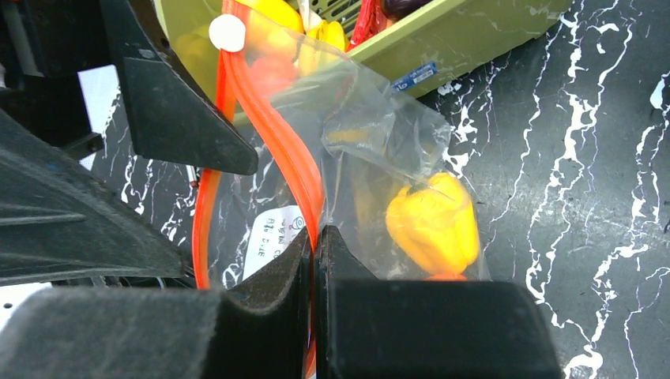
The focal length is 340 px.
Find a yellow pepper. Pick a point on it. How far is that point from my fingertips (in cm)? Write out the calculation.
Where the fingertips would meet: pixel (316, 232), depth ≈ 14.9 cm
Yellow pepper: pixel (431, 224), depth ≈ 31.3 cm
Forward = object depth − fingertip depth = 31.3 − 14.9 = 16.4 cm
Right of the fingertips ≈ 9.6 cm
Down from the fingertips ≈ 1.2 cm
Distance = √(forward² + right² + down²) = √(16.4² + 9.6² + 1.2²) = 19.0 cm
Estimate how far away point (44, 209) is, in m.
0.109
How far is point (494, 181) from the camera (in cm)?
34.2
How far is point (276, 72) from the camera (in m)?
0.183
